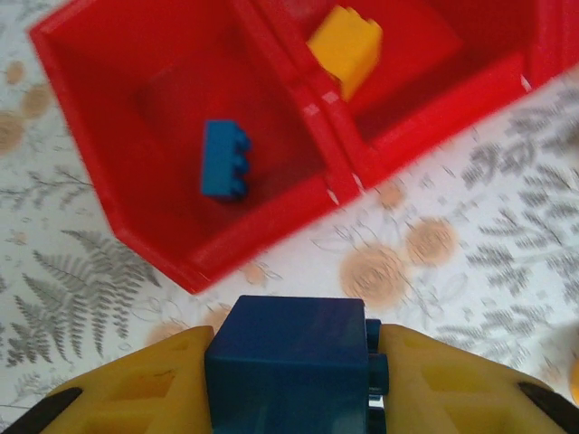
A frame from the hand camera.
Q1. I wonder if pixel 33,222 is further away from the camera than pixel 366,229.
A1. yes

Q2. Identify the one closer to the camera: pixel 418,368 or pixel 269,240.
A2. Pixel 418,368 is closer.

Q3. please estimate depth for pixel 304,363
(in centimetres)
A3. Depth: 6.7 centimetres.

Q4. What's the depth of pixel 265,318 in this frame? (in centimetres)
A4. Pixel 265,318 sits about 8.2 centimetres away.

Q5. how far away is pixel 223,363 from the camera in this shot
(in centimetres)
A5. Depth: 7.2 centimetres.

